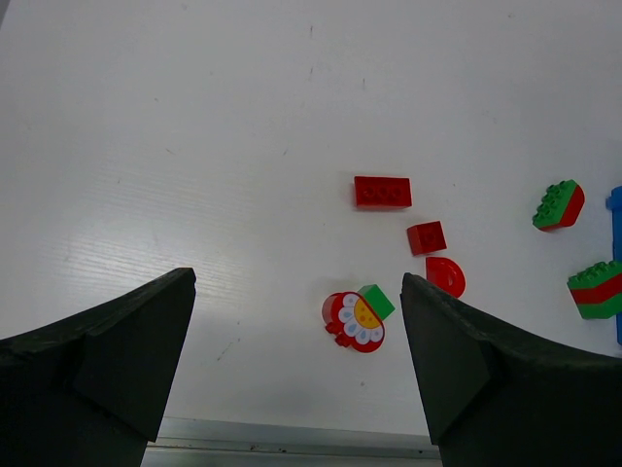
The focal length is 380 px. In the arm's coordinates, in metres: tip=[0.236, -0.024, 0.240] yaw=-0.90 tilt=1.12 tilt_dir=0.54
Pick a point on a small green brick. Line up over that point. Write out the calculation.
Small green brick: at (376, 299)
Where the gripper would land: (243, 304)
Gap right in the image ≈ 0.125 m
Gap up in the image ≈ 0.006 m
Image right, in the arm's axes = (cos(yaw), sin(yaw)) = (cos(-0.90), sin(-0.90)) = (0.622, -0.783)
Image up, in the arm's axes = (-sin(yaw), cos(yaw)) = (0.783, 0.622)
Move = gap right × image right + gap up × image up = 0.125 × (0.622, -0.783) + 0.006 × (0.783, 0.622) = (0.082, -0.094) m
New position = tip + move = (0.236, -0.024) + (0.082, -0.094) = (0.318, -0.118) m
Distance to move = √(0.082² + (-0.094)²) = 0.125 m
Already lined up (within 0.02 m)? 0.125 ≥ 0.02, so no
